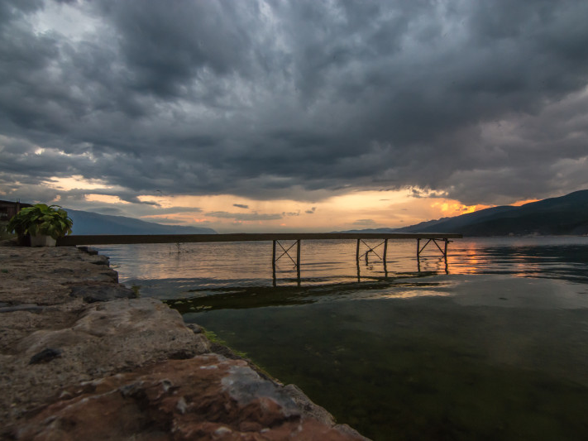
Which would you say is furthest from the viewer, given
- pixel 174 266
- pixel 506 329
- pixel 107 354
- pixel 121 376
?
pixel 174 266

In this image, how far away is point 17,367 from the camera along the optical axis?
6.28 ft

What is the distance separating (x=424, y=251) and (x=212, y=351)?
51072 mm

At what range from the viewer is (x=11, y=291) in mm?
4110

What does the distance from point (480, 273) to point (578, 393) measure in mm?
15118

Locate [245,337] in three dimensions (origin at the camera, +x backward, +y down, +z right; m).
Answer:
(-6.85, 2.76, -1.13)

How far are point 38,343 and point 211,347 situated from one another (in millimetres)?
1259

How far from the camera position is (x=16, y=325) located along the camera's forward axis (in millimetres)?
2764

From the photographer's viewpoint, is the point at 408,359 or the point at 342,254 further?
the point at 342,254

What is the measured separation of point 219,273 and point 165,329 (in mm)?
16729

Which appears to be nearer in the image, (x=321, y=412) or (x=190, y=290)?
(x=321, y=412)

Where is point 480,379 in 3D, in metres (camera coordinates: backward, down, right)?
(-4.53, 2.57, 3.01)

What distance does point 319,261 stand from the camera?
28.1 metres

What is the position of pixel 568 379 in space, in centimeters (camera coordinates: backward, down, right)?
(-445, 256, 442)

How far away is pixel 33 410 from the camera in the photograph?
1.48 meters

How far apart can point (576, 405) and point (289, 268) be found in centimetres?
1937

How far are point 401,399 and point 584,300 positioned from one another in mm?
9995

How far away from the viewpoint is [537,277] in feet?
48.6

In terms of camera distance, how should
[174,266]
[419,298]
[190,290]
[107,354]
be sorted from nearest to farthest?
[107,354]
[419,298]
[190,290]
[174,266]

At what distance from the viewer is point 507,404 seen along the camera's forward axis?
3.88 m

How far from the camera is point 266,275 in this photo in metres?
18.4

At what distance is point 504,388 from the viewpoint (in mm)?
4252
